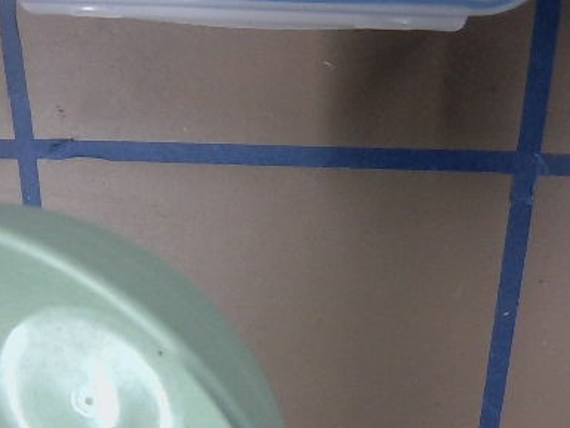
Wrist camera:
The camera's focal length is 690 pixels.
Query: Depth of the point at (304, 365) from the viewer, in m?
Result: 0.358 m
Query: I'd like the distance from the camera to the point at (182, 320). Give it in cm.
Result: 13.0 cm
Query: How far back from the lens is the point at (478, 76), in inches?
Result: 12.1 in
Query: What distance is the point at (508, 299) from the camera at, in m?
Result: 0.337 m
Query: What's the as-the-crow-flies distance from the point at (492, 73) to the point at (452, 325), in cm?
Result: 12.1 cm
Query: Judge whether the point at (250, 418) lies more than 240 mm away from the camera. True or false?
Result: False
